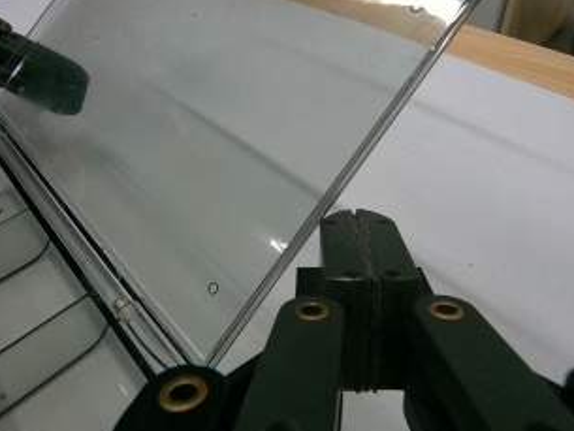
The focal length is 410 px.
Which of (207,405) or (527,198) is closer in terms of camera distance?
(207,405)

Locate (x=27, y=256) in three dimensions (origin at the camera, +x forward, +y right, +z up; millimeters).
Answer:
(190, -115, -18)

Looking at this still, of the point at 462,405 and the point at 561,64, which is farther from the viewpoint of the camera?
the point at 561,64

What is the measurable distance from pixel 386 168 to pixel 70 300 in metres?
0.154

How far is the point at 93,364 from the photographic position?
150 millimetres

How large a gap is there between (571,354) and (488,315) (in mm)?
29

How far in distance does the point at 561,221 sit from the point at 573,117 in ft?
0.277

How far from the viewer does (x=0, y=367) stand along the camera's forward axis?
0.154 m

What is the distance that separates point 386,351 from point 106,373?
113mm

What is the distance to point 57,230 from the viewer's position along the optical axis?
13.9 cm

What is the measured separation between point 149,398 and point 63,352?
0.122 m

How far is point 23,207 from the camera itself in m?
0.213

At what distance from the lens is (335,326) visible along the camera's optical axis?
0.065 meters

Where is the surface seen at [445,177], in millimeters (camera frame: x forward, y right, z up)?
(197, 78, 19)

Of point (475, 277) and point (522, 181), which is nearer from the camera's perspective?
point (475, 277)

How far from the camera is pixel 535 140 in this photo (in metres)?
0.208

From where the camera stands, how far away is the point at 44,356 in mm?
155

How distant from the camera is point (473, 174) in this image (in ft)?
0.643

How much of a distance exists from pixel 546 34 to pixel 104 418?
182.6cm

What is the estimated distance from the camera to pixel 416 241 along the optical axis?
17.3 cm

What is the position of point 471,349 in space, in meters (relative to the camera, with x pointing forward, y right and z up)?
(0.058, 0.027, -0.020)

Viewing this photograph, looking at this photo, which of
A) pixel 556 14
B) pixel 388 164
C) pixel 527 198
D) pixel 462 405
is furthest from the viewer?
pixel 556 14

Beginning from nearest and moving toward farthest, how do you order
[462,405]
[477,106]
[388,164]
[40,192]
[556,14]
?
[462,405]
[40,192]
[388,164]
[477,106]
[556,14]
